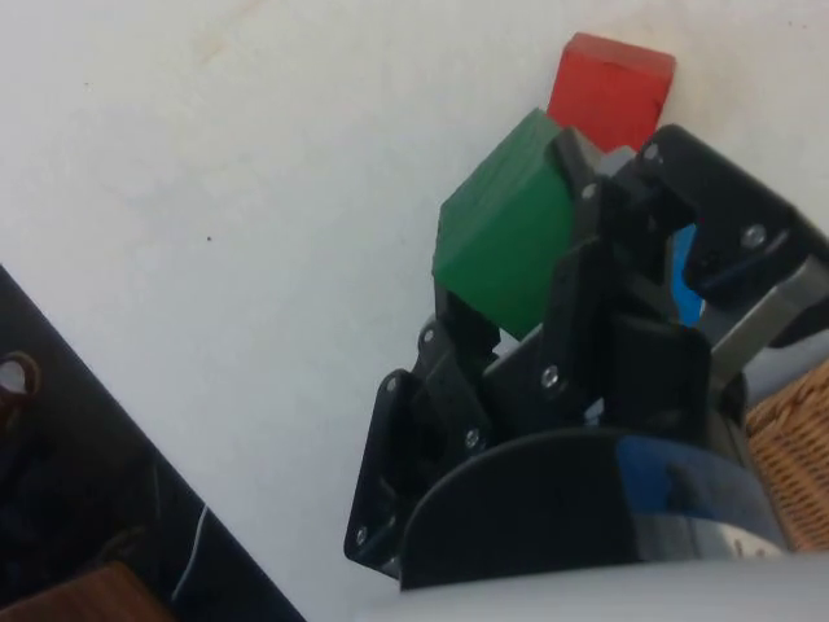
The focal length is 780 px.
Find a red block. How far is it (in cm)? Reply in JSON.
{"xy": [612, 87], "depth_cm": 34.3}
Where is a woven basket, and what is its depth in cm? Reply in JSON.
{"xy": [795, 450], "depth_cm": 43.7}
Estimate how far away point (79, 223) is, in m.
0.53
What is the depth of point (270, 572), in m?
0.64
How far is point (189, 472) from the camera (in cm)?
61.0
